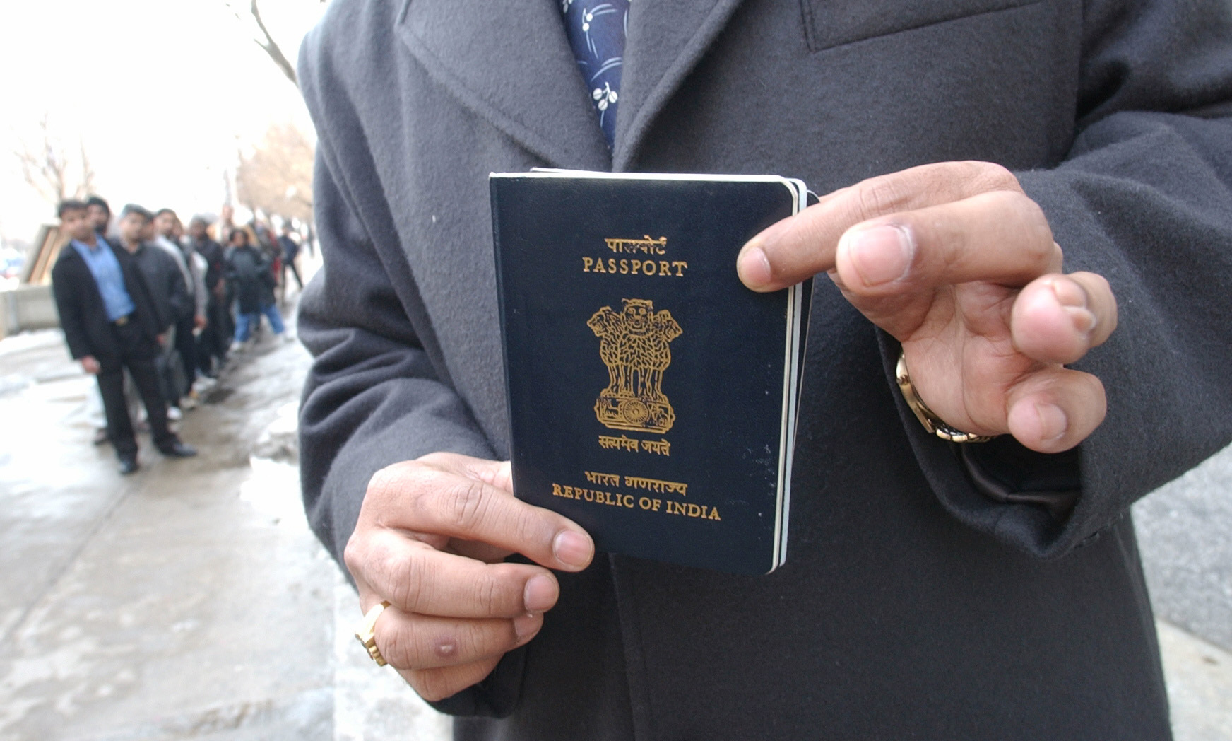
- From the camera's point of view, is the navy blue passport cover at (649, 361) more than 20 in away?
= no
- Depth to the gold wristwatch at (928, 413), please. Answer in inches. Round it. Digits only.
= 13
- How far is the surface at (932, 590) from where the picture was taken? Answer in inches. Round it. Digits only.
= 15
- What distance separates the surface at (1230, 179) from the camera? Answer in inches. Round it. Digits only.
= 14
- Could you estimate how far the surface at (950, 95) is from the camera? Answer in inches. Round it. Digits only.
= 14
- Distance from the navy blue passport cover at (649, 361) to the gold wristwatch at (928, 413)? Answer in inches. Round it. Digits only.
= 4
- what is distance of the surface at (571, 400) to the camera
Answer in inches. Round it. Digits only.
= 13
